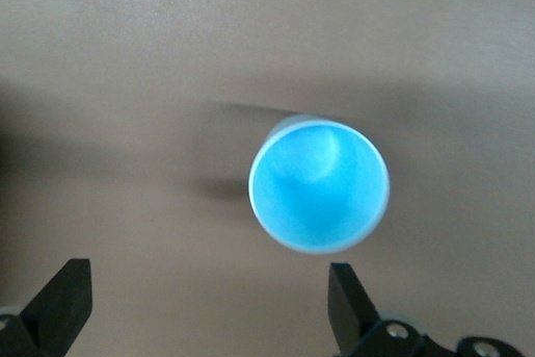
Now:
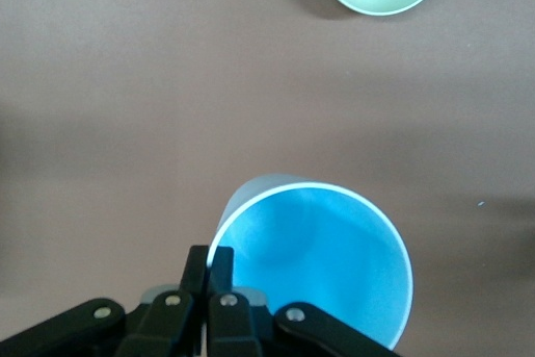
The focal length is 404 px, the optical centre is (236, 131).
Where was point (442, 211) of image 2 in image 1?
out of view
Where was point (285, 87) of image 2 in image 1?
[521, 129]
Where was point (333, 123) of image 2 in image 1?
out of view
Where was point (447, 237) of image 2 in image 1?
out of view
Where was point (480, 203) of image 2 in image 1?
out of view
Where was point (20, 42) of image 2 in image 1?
[112, 17]
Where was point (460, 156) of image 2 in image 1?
out of view
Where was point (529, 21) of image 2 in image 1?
out of view
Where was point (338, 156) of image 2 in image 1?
out of view
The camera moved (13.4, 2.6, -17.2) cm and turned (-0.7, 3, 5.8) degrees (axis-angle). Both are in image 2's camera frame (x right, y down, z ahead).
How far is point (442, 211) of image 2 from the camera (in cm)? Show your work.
In image 1: out of view, so can't triangulate
Estimated depth ~ 51.1 cm
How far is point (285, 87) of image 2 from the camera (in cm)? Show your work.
In image 1: (521, 129)
Lens distortion: small
Without the rotation = (521, 129) rotated by (0.7, -3, -5.8) degrees = (489, 97)
Parallax in x = 489 - 285 = 204 px
Pixels from centre = 489 - 236 = 253 px
Depth = (focal length * move right - pixels from centre * move ahead) / parallax = (404 * 13.4 - 253 * (-17.2)) / 204 = (5413.6 - (-4351.6)) / 204 = 9765.2 / 204 = 47.9 cm
